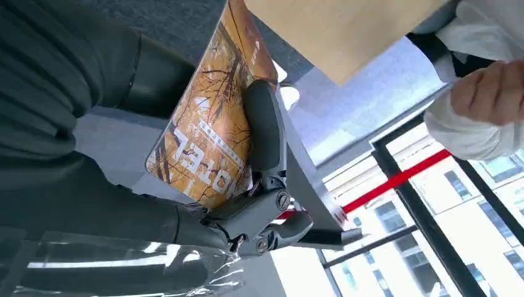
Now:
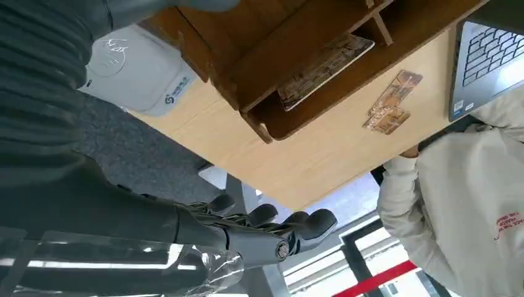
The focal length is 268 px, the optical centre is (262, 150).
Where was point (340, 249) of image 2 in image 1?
[371, 155]
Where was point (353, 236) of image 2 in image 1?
[384, 140]
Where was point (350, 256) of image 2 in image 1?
[381, 160]
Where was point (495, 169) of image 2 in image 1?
out of view
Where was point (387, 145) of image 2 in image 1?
out of view
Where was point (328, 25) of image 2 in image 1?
out of view
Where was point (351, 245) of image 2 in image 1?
[382, 150]
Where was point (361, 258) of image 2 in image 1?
[393, 160]
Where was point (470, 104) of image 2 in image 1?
out of view
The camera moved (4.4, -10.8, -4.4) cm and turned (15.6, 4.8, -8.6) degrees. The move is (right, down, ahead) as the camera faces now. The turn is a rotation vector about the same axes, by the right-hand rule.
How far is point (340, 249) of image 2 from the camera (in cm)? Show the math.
Same point in image 1: (371, 155)
Lens distortion: small
Without the rotation = (371, 155) rotated by (-15.6, -4.8, 8.6) degrees = (343, 244)
Disparity in y = 244 - 249 = -5 px, too small to triangulate
Depth ≈ 398.9 cm
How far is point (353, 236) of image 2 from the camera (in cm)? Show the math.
Same point in image 1: (384, 140)
Lens distortion: small
Without the rotation = (384, 140) rotated by (-15.6, -4.8, 8.6) degrees = (356, 230)
Disparity in y = 230 - 236 = -6 px, too small to triangulate
Depth ≈ 402.4 cm
